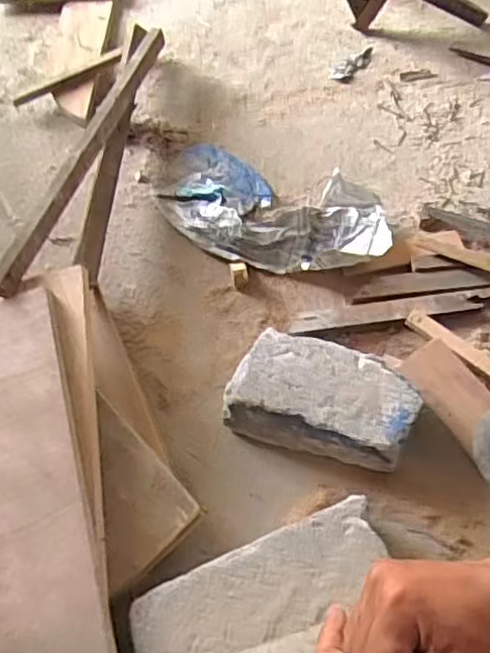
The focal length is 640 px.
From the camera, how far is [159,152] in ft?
3.426

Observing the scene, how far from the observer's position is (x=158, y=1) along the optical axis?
50.48 inches

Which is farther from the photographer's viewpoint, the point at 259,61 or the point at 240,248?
the point at 259,61

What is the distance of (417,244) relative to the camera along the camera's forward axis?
85.8cm

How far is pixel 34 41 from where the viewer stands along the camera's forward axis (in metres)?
1.238

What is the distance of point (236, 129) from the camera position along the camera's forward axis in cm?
105.8

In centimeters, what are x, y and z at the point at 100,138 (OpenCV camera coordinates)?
(-21.1, -27.6, 93.8)

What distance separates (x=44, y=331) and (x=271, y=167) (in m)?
0.451

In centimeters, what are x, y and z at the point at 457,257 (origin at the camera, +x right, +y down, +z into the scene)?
(28.4, -9.2, 84.0)

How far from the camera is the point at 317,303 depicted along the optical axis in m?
0.864

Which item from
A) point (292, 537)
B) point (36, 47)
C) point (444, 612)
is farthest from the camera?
point (36, 47)

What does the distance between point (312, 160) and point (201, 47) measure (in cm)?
36.5

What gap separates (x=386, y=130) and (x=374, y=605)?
0.846 metres

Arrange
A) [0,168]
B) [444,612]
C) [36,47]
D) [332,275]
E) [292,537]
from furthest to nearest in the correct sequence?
[36,47], [0,168], [332,275], [292,537], [444,612]

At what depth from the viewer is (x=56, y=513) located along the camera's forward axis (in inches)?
25.48

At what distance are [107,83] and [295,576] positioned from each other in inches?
36.37

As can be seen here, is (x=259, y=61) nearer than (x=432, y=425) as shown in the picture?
No

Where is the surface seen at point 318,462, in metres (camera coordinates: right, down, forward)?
(0.085, 0.156, 0.746)

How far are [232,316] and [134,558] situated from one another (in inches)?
12.84

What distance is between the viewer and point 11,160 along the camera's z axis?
106.7 cm

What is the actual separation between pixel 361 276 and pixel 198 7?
0.736m

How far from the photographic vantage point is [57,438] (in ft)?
2.216

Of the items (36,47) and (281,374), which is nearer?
(281,374)
